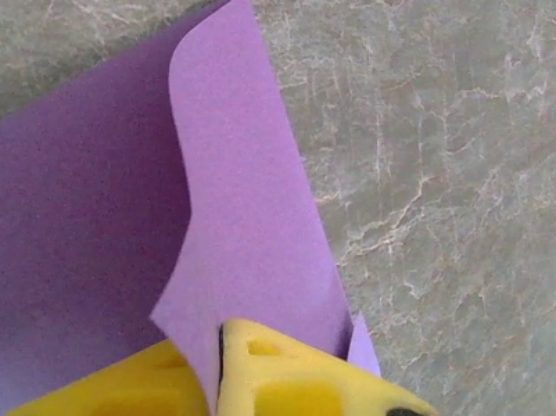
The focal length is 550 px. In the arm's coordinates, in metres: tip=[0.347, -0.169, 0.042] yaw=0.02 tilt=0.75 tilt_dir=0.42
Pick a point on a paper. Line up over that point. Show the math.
Paper: pixel (4, 271)
Where the gripper would land: (145, 296)
Error right in the picture ≈ -0.028 m
Error up in the picture ≈ 0.014 m
Picture right, in the arm's axes = (cos(yaw), sin(yaw)) = (cos(0.02), sin(0.02)) = (1.000, 0.020)
Picture up, in the arm's axes = (-sin(yaw), cos(yaw)) = (-0.020, 1.000)
Move = error right × picture right + error up × picture up = -0.028 × (1.000, 0.020) + 0.014 × (-0.020, 1.000) = (-0.028, 0.013) m
Goal = tip + move = (0.347, -0.169) + (-0.028, 0.013) = (0.319, -0.156) m
Length of the move = √((-0.028)² + 0.013²) = 0.031 m
Already lined up (within 0.02 m)? 0.031 ≥ 0.02, so no
